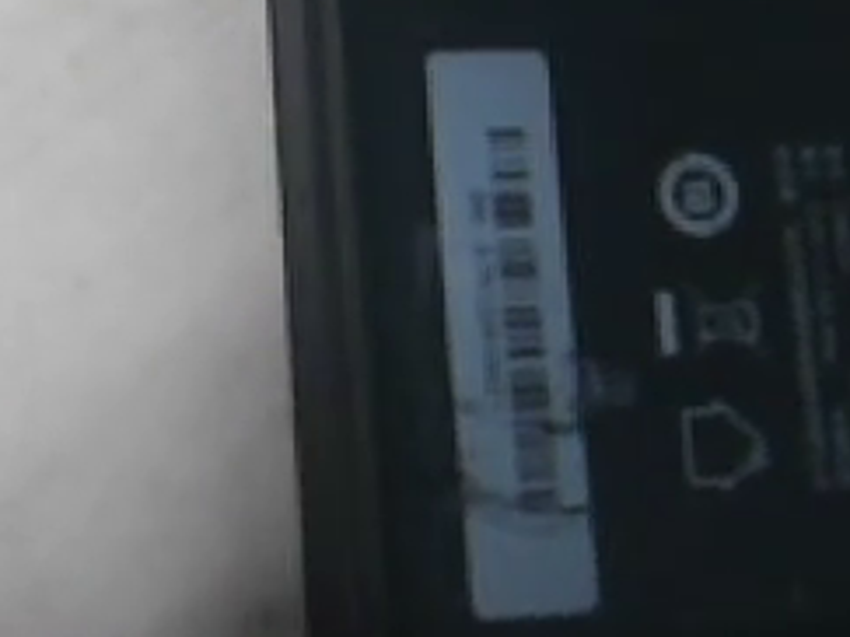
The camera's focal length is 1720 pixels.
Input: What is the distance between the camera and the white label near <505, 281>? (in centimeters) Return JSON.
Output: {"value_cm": 12}
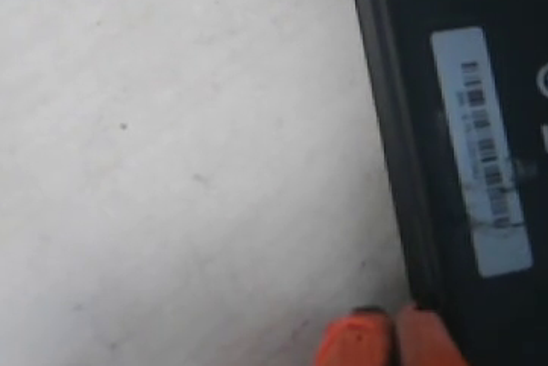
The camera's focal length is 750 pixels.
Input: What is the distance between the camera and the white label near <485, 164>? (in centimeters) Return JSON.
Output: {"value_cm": 12}
